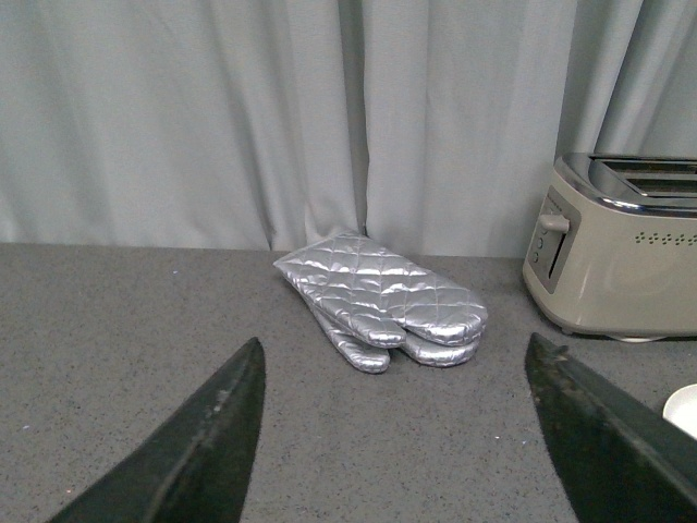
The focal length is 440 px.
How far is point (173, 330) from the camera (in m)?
0.525
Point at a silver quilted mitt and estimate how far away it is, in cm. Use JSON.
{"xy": [381, 302], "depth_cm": 54.3}
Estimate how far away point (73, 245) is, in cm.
68.8
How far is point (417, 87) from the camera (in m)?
0.540
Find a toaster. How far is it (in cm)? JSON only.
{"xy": [611, 264], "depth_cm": 47.2}
